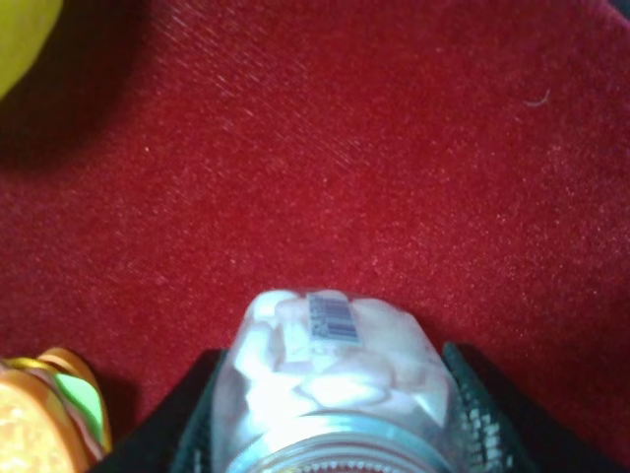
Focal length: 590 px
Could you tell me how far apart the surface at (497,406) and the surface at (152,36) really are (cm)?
12.5 cm
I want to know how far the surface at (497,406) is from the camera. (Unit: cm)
9.3 cm
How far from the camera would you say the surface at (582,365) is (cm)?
17.7 cm
